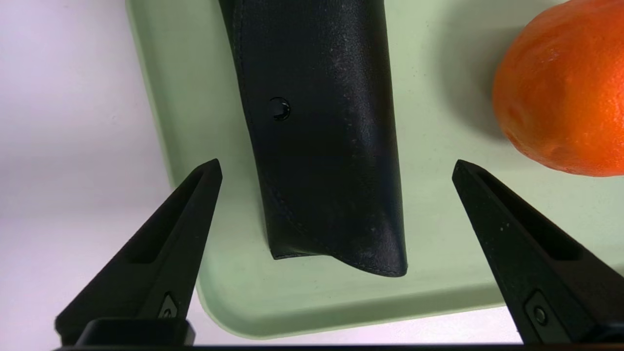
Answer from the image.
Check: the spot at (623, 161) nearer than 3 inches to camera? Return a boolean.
false
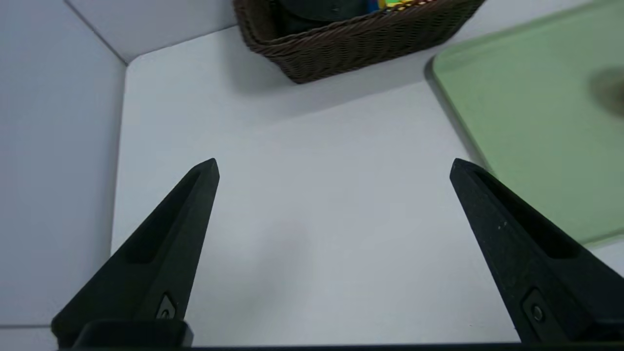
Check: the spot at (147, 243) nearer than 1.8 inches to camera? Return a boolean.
false
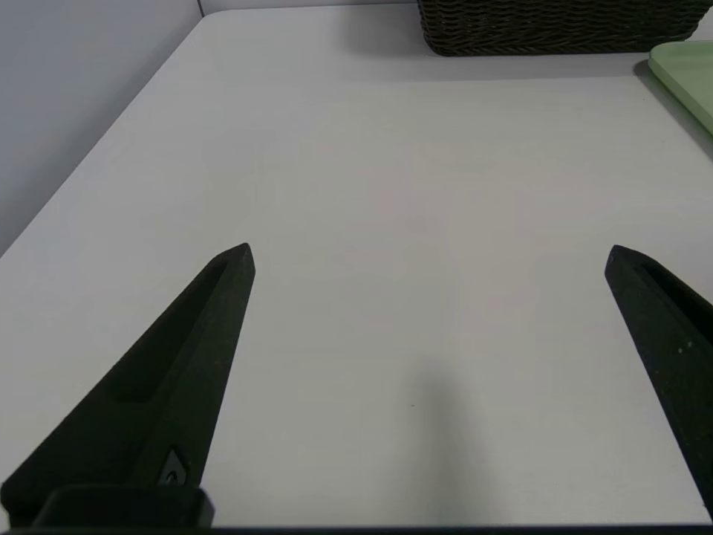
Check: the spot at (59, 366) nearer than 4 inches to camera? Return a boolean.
false
